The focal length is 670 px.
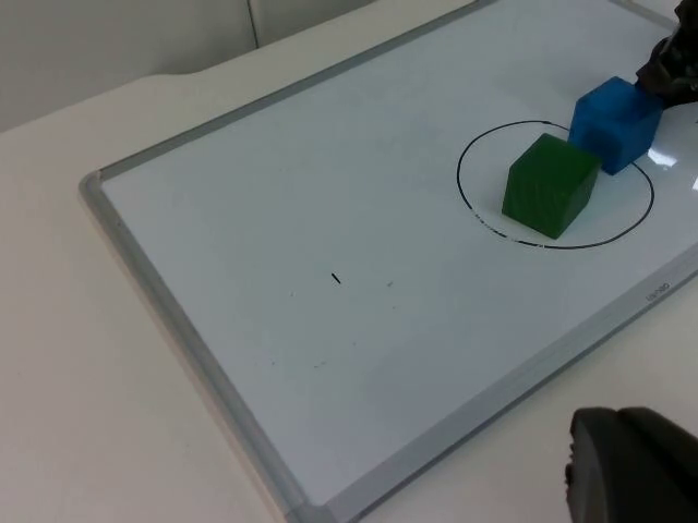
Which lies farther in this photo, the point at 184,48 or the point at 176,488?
the point at 184,48

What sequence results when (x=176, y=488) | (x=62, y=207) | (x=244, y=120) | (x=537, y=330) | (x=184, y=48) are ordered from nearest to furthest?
1. (x=176, y=488)
2. (x=537, y=330)
3. (x=62, y=207)
4. (x=244, y=120)
5. (x=184, y=48)

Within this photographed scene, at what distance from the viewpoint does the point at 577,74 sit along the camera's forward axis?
652 mm

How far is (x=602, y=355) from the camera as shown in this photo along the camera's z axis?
448mm

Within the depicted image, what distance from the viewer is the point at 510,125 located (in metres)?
0.61

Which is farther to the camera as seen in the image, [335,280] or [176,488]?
[335,280]

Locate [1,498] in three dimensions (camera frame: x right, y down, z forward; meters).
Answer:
(-0.213, 0.136, 0.408)

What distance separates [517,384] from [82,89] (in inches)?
20.85

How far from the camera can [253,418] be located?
0.43 metres

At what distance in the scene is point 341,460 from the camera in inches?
16.08

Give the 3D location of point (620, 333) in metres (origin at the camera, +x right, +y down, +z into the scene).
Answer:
(0.181, 0.041, 0.458)

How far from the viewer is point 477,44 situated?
2.295 ft

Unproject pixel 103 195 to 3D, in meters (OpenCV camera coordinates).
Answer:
(-0.218, -0.068, 0.587)

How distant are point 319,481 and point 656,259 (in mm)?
292

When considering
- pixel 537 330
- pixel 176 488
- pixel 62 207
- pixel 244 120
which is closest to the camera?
pixel 176 488

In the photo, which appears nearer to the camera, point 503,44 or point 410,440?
point 410,440

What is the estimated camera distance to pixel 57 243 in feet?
1.81

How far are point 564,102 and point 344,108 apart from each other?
0.673 feet

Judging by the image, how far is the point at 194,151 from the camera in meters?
0.62

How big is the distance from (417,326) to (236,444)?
0.478ft

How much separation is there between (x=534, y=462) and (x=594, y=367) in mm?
82

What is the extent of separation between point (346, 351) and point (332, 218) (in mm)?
132

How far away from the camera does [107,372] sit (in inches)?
18.28
